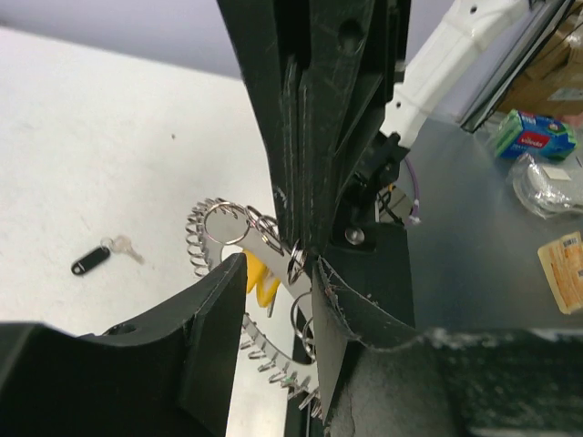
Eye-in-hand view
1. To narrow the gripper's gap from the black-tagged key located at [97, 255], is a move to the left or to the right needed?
left
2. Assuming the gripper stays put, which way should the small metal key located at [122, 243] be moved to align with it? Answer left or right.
right
